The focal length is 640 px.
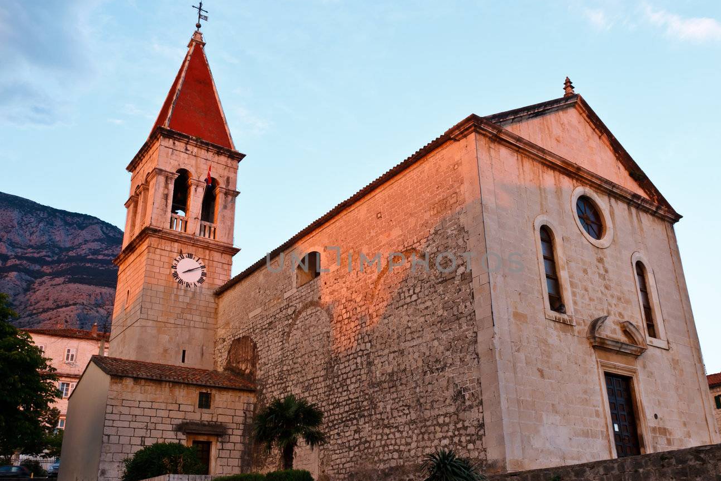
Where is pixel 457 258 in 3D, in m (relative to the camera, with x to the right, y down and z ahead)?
(2.13, 0.39, 13.96)

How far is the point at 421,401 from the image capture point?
544 inches

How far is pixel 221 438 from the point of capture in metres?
20.5

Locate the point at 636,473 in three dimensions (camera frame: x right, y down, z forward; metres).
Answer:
(3.82, 3.22, 8.60)

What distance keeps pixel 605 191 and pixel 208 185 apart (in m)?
17.3

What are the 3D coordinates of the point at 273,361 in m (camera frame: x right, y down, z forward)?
(-2.81, 3.88, 20.69)

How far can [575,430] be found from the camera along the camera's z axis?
12866 mm

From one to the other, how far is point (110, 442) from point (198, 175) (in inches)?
500

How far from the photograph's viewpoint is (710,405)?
53.9 feet

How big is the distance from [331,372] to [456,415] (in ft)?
17.9

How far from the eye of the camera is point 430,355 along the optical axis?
13917 mm

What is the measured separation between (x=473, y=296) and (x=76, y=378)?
149 feet

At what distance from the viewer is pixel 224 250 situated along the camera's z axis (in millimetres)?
27011

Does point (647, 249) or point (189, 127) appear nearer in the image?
point (647, 249)

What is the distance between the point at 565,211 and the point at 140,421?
44.4 feet

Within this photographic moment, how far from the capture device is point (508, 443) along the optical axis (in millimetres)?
11488

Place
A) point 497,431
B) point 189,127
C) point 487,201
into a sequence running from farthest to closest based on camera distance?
1. point 189,127
2. point 487,201
3. point 497,431

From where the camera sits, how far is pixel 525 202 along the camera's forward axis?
14.9 metres

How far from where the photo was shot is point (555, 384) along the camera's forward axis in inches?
511

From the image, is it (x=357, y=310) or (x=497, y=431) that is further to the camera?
(x=357, y=310)

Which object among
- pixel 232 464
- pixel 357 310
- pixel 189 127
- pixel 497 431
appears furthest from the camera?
pixel 189 127

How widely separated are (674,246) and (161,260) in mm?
18318

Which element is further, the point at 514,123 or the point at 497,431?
the point at 514,123
